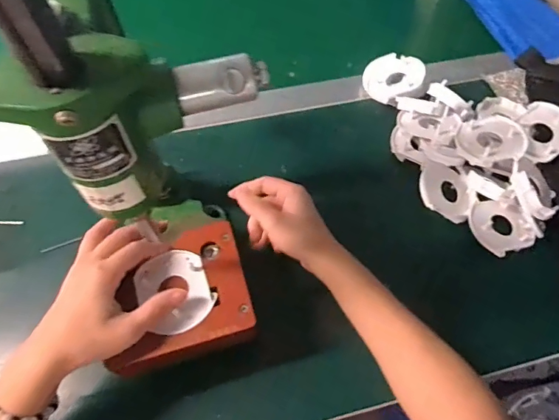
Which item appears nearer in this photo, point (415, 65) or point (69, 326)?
point (69, 326)

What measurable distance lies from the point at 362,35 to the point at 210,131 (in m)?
0.78

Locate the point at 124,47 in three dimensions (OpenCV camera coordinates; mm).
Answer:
(-69, -73, 203)

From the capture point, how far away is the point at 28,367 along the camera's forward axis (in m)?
0.33

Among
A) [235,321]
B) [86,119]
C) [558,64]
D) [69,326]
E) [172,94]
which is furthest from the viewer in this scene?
[558,64]

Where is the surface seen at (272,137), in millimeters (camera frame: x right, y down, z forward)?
(-9, -90, 551)

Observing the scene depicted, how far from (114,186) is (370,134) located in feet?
1.18

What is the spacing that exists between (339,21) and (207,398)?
3.337 feet

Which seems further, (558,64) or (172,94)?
(558,64)

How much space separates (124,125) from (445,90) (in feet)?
1.31

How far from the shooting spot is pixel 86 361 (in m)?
0.33

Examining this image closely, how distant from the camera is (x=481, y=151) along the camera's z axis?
17.83 inches

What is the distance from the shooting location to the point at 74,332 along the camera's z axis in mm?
322

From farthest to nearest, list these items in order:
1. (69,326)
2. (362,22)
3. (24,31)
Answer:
(362,22), (69,326), (24,31)

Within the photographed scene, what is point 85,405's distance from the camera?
39.9 cm

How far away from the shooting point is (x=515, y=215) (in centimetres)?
46.4

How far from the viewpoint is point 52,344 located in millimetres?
326

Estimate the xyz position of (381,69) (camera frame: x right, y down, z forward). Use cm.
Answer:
(12.8, -17.7, 55.3)

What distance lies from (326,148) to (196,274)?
0.24 m

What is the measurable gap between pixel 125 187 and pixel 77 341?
0.14 meters

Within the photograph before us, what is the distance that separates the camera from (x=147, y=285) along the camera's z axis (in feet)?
1.22

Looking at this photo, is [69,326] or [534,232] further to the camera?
[534,232]

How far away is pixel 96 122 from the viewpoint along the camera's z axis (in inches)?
7.95
